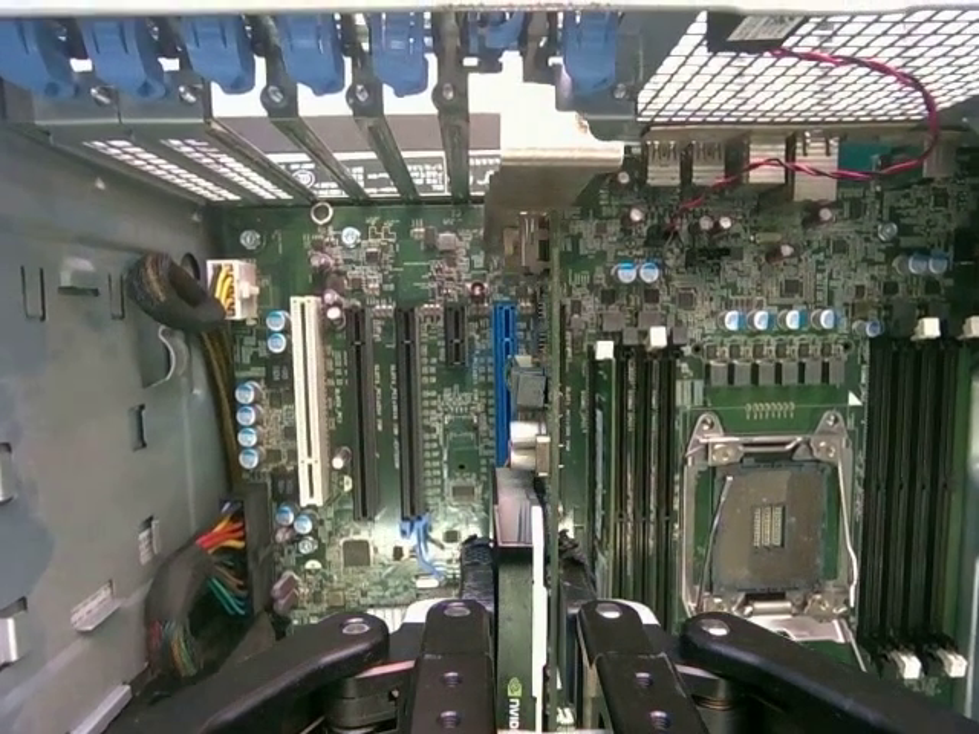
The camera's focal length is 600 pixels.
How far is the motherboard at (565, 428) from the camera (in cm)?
26.0
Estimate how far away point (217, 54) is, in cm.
12.8
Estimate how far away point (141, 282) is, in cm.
18.7
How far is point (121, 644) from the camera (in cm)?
18.3
